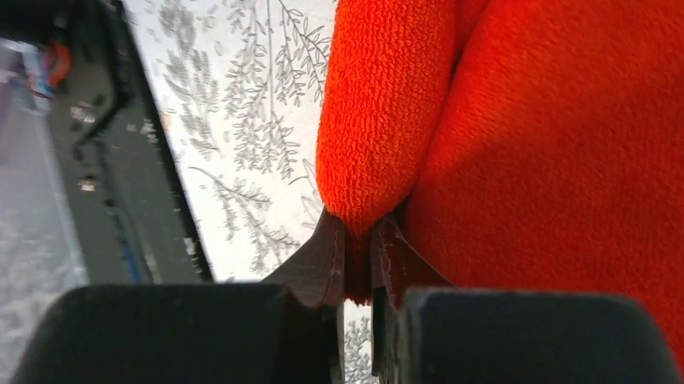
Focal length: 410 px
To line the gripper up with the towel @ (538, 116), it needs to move 2.0 inches to the right.
